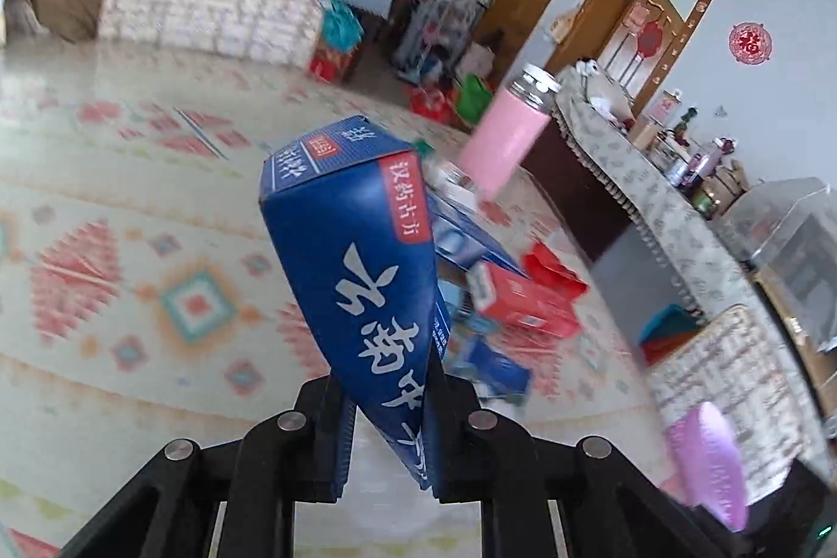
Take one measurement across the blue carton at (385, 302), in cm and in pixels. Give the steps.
True span ~ 3.0 cm
Opposite edges: (311, 331), (436, 284)
Span in pixels = sqrt((436 - 311)**2 + (331 - 284)**2) = 134 px
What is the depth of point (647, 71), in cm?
222.8
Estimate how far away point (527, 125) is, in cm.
40.5
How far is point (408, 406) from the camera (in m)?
0.10
